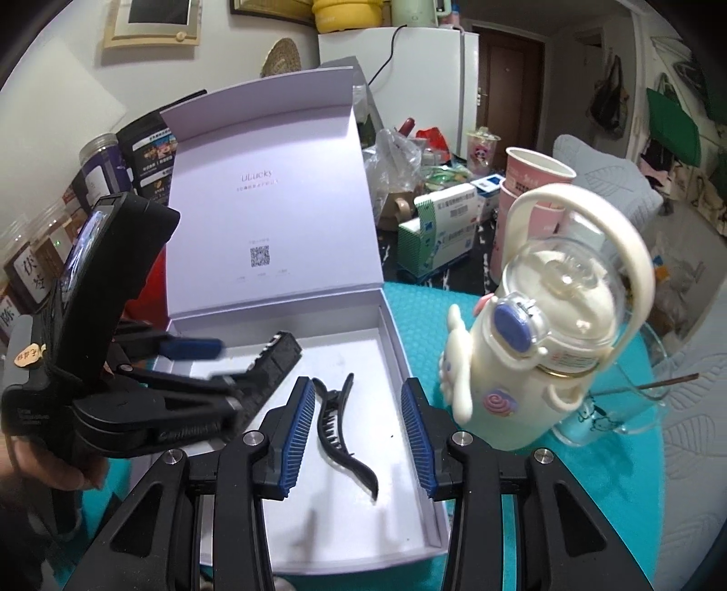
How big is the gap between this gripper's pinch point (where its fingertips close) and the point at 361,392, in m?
0.119

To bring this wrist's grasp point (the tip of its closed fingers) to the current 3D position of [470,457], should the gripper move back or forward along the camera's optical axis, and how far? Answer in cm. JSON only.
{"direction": "back", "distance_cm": 6.1}

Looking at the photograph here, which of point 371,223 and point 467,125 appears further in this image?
point 467,125

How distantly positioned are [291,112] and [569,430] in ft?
1.436

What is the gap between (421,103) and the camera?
0.682 m

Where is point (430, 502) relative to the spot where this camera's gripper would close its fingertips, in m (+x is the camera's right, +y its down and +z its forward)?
(0.048, 0.096, 0.026)

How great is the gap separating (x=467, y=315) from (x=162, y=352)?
0.292 metres

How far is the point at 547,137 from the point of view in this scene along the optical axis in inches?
88.85

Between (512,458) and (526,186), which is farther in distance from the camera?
(526,186)

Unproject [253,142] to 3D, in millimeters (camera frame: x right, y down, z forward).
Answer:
(-116, -185, 254)

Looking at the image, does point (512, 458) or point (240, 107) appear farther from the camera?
point (240, 107)

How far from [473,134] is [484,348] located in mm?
623

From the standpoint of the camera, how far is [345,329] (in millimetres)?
287

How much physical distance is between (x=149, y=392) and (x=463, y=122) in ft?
3.167

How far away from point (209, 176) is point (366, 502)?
34.5 centimetres

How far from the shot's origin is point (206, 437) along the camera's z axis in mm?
106

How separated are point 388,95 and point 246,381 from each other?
2.969ft

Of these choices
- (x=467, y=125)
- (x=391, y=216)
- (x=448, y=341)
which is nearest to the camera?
(x=448, y=341)

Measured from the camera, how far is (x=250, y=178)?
0.252m

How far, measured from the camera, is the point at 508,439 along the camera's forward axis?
0.539ft

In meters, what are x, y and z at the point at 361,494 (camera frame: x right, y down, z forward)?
(0.002, 0.140, 0.179)

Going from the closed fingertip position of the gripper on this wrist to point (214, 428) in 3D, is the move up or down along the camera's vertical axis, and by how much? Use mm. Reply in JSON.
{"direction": "down", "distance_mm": 19}

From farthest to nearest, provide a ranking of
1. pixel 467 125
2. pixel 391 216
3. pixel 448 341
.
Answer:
pixel 467 125, pixel 391 216, pixel 448 341

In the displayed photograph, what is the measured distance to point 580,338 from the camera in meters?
0.101

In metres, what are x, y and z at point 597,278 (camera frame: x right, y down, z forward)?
(0.119, -0.016, 0.101)

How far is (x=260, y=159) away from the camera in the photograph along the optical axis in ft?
0.831

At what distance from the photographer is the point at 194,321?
24.8 centimetres
